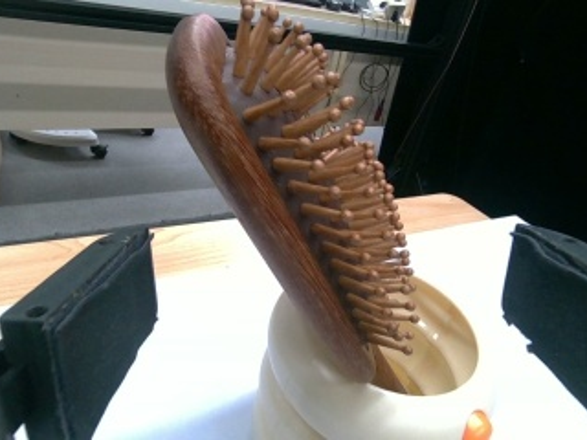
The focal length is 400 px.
I need to know which is nearer the camera, the cream holder located at x=376, y=385 or the wooden hairbrush located at x=294, y=173.
Answer:
wooden hairbrush
So how far away from us is point x=342, y=255 in this picture (centimetres)?
Answer:
10.8
How much distance separates the camera from point x=39, y=46 (centimetres)?
Answer:
103.8
How far back from the lens is point x=553, y=116 (centimetres)?
Answer:
119.9
Camera distance of point x=380, y=413 (centimetres)?
Answer:
14.2
